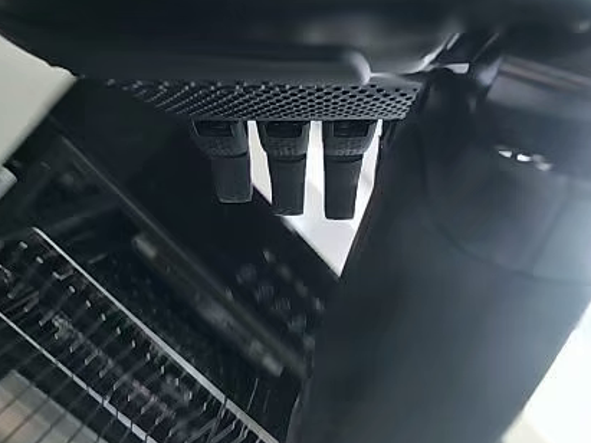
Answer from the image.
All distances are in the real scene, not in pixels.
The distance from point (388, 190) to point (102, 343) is 47.5 cm.
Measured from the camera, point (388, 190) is 6.2 cm away.
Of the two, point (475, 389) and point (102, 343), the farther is point (102, 343).
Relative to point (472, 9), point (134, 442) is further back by 44.5 cm.
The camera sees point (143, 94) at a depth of 8.3 cm.
